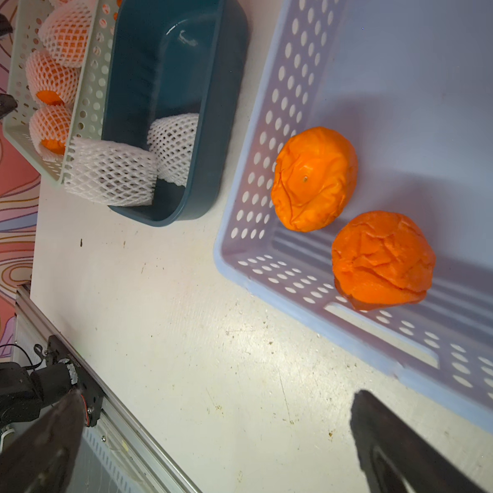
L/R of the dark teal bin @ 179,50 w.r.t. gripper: left
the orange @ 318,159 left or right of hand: right
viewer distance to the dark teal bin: 35.9 cm
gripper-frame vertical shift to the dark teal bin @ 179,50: up: 14.0 cm
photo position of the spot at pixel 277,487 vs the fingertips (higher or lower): lower
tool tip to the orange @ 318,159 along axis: 15.5 cm
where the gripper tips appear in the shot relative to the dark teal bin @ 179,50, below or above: below
